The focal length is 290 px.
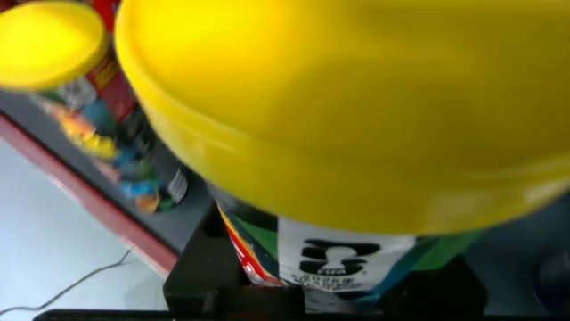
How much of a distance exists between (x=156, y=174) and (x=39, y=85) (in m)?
0.130

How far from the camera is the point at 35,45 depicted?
0.155 meters

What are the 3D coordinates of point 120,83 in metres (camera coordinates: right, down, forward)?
(-0.102, -0.048, 0.183)

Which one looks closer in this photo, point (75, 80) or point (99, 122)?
point (75, 80)

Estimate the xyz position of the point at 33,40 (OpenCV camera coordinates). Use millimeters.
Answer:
(-134, -64, 157)

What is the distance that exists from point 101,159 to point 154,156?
0.040 meters

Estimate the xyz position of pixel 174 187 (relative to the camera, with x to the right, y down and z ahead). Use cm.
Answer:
(-11.2, 2.8, 30.1)

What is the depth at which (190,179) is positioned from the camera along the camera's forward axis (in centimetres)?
35.3

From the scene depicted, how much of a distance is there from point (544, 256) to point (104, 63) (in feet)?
1.378

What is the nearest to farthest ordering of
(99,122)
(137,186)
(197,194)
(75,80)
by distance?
(75,80), (99,122), (137,186), (197,194)

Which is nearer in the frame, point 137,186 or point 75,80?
point 75,80

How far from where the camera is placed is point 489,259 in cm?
29.8

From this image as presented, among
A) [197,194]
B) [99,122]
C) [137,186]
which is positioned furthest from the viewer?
[197,194]

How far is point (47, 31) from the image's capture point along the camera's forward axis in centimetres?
16.0

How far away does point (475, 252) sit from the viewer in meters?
0.302

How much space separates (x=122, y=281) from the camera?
1.116m

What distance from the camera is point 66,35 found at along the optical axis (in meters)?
0.158

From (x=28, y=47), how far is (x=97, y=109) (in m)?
0.043

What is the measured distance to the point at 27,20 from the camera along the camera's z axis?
16.5 cm

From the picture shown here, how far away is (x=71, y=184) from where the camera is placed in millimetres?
365

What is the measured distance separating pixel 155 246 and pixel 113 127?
0.537ft

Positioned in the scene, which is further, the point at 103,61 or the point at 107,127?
the point at 107,127

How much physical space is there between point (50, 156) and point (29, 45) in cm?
29.8
